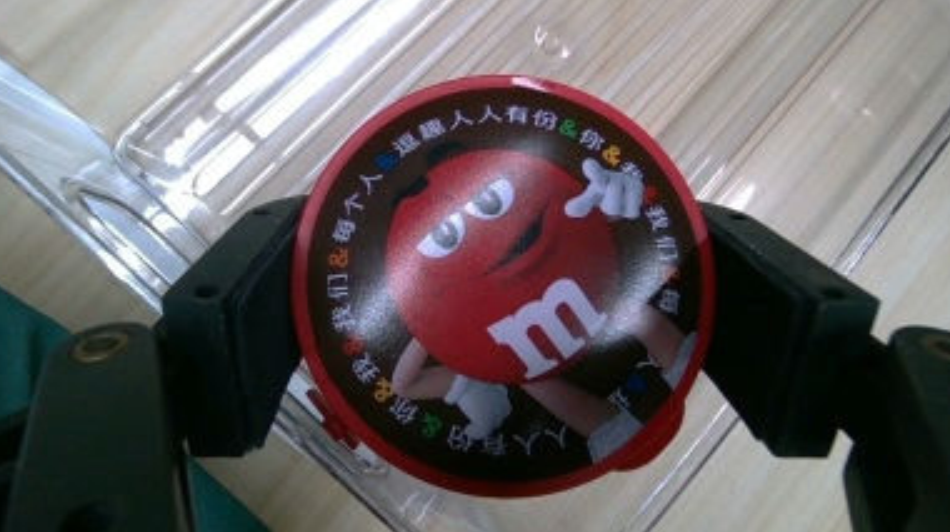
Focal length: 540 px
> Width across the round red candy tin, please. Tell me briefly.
Approximately 5.7 centimeters.
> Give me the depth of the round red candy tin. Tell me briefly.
It's 7.1 centimeters away.
